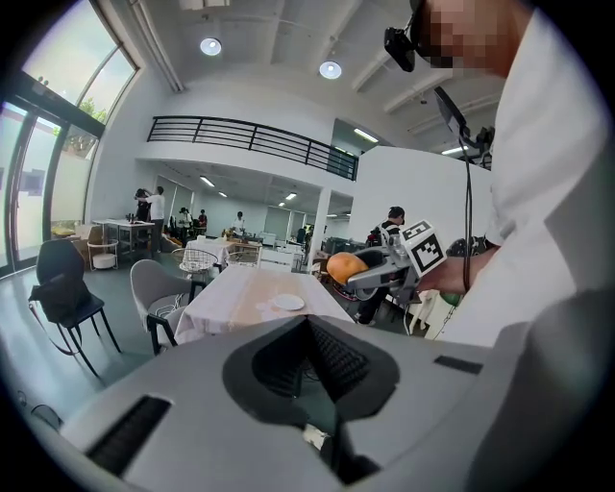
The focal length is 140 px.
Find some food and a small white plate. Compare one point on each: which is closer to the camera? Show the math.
Food: pixel (342, 265), depth ≈ 27.2 cm
Small white plate: pixel (284, 301), depth ≈ 68.4 cm
Comparison: 27.2 < 68.4
Closer: food
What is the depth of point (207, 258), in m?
1.793
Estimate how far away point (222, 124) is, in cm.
272.4
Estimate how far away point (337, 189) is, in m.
3.842
